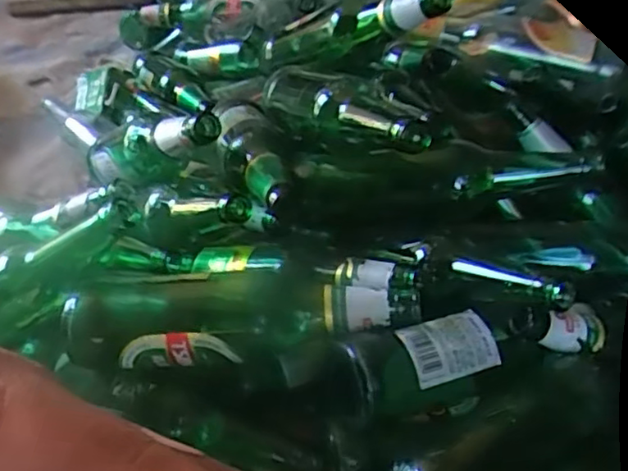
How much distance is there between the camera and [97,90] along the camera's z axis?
909 millimetres

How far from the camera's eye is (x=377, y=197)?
0.564 m

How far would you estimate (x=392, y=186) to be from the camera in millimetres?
557

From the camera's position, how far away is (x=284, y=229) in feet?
1.998

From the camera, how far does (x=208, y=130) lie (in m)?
0.569

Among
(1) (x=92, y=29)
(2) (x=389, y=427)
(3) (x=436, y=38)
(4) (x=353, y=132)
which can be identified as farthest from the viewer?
(1) (x=92, y=29)

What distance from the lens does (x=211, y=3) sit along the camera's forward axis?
1005 mm

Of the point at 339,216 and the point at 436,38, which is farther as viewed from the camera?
the point at 436,38

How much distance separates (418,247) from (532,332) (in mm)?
113

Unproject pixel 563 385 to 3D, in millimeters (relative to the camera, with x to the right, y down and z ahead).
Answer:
(173, 104, 439)

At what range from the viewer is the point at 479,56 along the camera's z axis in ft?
2.443

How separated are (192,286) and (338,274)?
11.9cm

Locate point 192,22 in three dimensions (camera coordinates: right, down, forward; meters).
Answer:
(-0.198, -0.347, 1.032)

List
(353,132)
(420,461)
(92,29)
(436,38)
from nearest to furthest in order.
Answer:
(420,461)
(353,132)
(436,38)
(92,29)

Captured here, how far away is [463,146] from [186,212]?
0.256 metres

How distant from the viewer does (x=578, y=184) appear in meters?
0.627

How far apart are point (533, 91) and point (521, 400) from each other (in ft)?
1.183

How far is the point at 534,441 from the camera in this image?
438 millimetres

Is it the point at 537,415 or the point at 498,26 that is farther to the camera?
the point at 498,26

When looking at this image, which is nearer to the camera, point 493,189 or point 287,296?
point 287,296

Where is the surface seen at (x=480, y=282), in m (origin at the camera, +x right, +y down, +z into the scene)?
(0.129, 0.037, 0.492)

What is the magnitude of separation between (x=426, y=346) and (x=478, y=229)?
0.180 m

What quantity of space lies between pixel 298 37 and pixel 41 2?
0.953 metres
